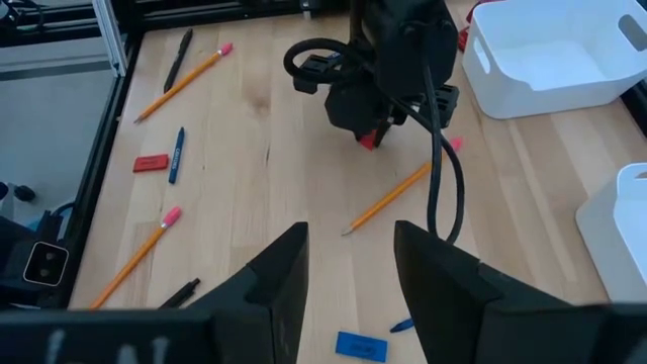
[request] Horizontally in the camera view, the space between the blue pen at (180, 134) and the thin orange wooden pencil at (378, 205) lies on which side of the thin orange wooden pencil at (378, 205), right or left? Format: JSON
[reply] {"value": "left"}
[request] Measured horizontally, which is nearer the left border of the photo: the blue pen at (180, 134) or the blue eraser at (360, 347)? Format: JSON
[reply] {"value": "the blue pen"}
